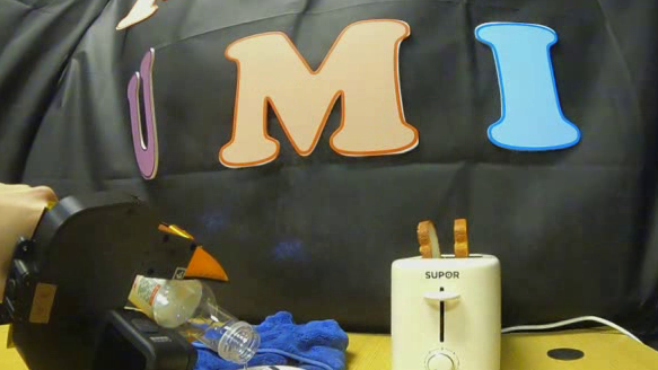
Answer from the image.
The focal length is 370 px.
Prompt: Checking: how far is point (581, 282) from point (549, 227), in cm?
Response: Just about 12.9 cm.

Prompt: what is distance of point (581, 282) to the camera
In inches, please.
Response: That's 18.7 in.

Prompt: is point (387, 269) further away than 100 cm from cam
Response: Nope

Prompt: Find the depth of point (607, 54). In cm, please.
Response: Its depth is about 50.6 cm.

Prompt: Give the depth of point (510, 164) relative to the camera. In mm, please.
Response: About 548 mm from the camera.

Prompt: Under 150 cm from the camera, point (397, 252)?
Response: Yep

